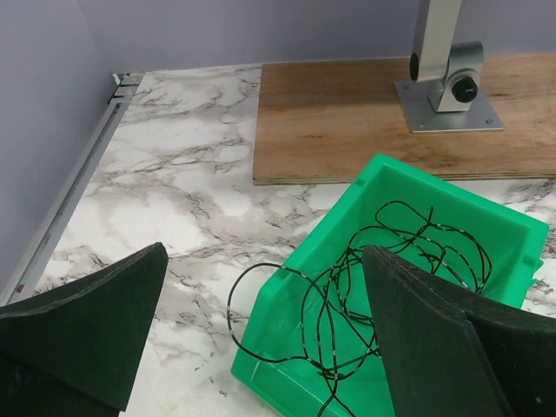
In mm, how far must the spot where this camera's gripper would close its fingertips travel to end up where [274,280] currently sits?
53

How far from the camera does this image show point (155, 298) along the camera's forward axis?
13.8 cm

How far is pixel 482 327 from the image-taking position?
2.63 inches

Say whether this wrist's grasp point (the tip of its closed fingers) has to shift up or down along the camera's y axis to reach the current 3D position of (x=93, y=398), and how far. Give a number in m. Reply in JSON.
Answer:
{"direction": "down", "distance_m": 0.033}

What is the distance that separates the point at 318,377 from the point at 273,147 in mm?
230

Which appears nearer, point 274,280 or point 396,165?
point 274,280

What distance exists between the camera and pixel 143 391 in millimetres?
236

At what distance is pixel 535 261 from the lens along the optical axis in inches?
7.68

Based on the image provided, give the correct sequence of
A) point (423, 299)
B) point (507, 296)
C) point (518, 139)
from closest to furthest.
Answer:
point (423, 299), point (507, 296), point (518, 139)

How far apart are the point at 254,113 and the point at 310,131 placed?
8.9 centimetres

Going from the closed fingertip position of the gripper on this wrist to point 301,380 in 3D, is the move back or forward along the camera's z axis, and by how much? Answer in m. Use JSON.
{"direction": "forward", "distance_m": 0.045}

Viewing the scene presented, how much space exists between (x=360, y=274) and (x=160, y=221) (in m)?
0.193

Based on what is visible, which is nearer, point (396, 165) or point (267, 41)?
point (396, 165)

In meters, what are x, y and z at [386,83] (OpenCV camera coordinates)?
(0.135, -0.164, 0.431)

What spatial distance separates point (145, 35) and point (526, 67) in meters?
0.525

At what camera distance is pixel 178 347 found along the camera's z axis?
0.254 meters

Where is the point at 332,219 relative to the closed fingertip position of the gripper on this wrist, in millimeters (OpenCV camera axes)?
(40, -14, 74)

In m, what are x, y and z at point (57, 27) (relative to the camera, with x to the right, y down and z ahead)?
(-0.276, -0.230, 0.417)

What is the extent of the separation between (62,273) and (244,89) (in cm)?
31.1

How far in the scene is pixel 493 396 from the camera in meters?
0.064

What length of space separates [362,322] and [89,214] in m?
0.280

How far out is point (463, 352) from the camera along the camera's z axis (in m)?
0.073

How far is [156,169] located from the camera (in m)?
0.375

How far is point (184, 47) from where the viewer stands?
50.2cm

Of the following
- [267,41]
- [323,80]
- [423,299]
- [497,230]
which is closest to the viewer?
[423,299]

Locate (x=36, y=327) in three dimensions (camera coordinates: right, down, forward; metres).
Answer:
(-0.052, 0.025, 0.072)
